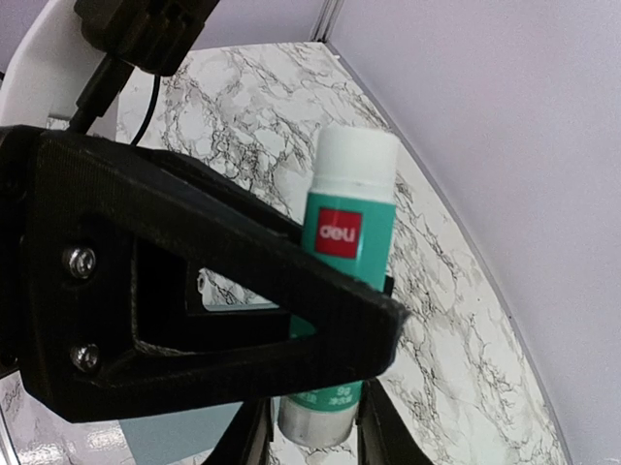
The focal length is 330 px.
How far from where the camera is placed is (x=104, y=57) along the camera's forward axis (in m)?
0.074

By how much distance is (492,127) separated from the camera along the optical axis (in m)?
0.456

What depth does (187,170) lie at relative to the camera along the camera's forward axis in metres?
0.095

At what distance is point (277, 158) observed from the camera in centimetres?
48.8

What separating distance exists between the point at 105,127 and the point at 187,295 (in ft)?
0.203

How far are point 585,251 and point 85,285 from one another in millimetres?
549

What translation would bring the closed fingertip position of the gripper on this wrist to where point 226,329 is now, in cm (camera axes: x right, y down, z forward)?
(-2.4, -2.2, 0.1)

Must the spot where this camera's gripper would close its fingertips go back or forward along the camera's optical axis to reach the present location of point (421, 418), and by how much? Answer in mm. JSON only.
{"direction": "forward", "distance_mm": 271}

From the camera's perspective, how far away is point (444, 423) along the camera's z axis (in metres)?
0.368

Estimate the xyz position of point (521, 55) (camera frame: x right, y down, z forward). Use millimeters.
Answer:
(318, -253, 368)

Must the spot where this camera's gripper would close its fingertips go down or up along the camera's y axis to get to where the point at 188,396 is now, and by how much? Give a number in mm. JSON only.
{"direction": "up", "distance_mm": 17}

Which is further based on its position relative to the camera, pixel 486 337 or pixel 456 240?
pixel 456 240

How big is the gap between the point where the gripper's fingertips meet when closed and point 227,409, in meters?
0.273

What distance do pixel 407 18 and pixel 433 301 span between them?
19.75 inches

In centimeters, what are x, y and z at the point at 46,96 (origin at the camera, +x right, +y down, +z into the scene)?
(-7.2, -3.7, 7.0)

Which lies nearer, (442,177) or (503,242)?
(503,242)

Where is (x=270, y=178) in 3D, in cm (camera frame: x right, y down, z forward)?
(-4.5, -7.2, 46.8)

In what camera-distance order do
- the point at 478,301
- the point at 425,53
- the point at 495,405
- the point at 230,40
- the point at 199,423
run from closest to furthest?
1. the point at 199,423
2. the point at 495,405
3. the point at 478,301
4. the point at 425,53
5. the point at 230,40

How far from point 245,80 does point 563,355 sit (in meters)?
0.733

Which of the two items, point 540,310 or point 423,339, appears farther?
point 540,310

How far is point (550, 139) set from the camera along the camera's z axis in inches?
14.77

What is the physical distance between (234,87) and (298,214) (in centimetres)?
26.5

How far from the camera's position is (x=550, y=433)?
39.7 cm

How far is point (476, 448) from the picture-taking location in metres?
0.360

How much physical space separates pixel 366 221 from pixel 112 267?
5.3cm

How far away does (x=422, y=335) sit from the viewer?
1.378ft

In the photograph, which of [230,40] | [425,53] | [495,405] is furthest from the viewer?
[230,40]
